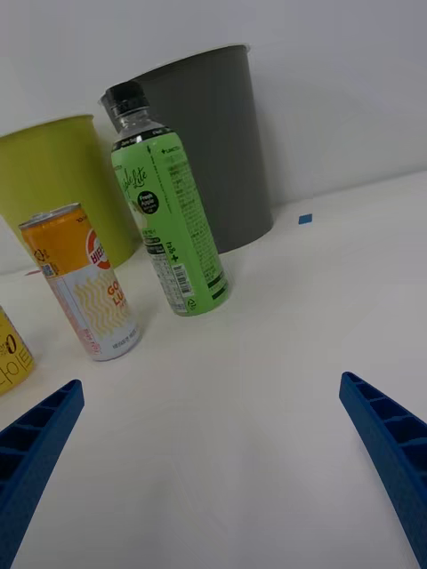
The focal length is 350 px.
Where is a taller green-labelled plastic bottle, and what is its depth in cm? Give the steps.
Location: (155, 172)
Edges: (123, 82), (200, 313)
Size in the image = √((200 - 123)² + (313 - 82)²) = 243 px
True size ≈ 20.6 cm
Distance = focal length · true size / size in the image = 350 · 20.6 / 243 = 29.7 cm
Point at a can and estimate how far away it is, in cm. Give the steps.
Location: (66, 247)
Edges: (56, 296), (111, 267)
Size in the image = √((111 - 56)² + (296 - 267)²) = 62 px
True size ≈ 5.1 cm
Distance = focal length · true size / size in the image = 350 · 5.1 / 62 = 28.8 cm
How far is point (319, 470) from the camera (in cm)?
16.5
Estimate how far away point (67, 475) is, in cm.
21.0
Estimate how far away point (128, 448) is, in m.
0.214
